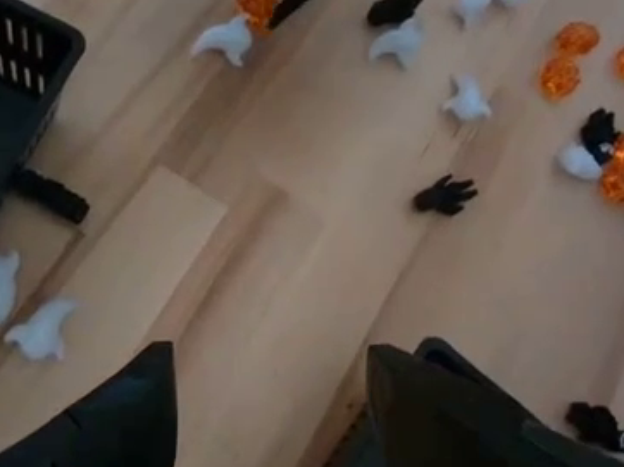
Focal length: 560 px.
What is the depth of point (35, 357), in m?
0.248
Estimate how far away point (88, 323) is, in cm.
25.8
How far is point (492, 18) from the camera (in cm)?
34.5
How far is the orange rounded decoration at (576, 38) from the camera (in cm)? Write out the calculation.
Real size ≈ 2.6 cm
Edge pixels: (555, 38), (599, 38)
Size in the image = 599 − 555 = 44 px
Distance = focal length × real size ÷ size in the image = 560 × 2.6 ÷ 44 = 33.1 cm
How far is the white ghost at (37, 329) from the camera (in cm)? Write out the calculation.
Real size ≈ 2.5 cm
Edge pixels: (30, 359), (45, 304)
Size in the image = √((45 − 30)² + (359 − 304)²) = 57 px
Distance = focal length × real size ÷ size in the image = 560 × 2.5 ÷ 57 = 24.6 cm
